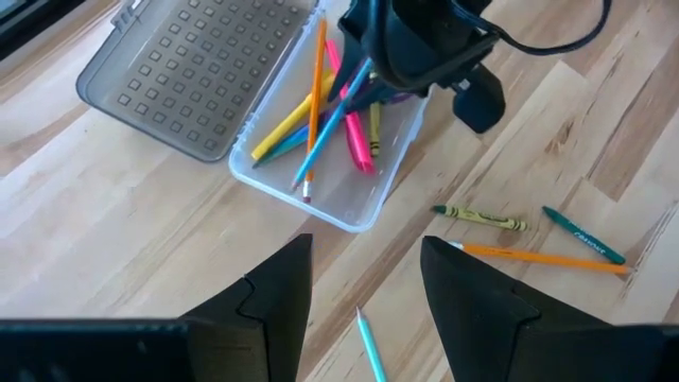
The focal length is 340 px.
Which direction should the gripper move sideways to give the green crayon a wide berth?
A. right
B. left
B
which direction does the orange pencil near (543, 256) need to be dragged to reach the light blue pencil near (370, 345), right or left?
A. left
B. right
A
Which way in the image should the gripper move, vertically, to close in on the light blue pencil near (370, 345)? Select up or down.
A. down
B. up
A
